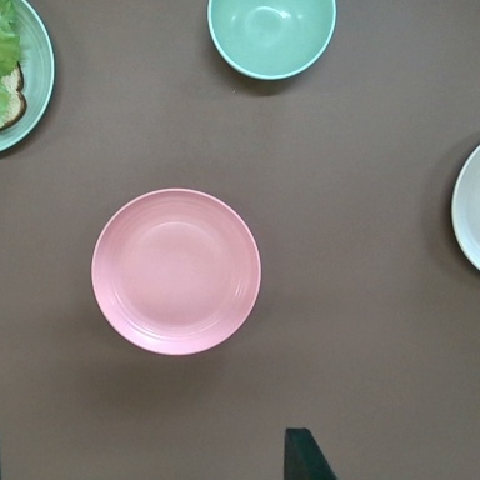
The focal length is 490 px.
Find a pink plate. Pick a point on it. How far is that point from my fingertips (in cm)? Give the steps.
Where the fingertips would meet: at (143, 439), depth ≈ 16.4 cm
Pink plate: at (176, 266), depth ≈ 58.8 cm
Forward = object depth - fingertip depth = 58.8 - 16.4 = 42.4 cm
Right of the fingertips ≈ 1.4 cm
Down from the fingertips ≈ -5.0 cm
Distance = √(forward² + right² + down²) = √(42.4² + 1.4² + (-5.0)²) = 42.7 cm
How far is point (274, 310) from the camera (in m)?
0.596
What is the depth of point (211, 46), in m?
0.559
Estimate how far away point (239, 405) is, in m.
0.610
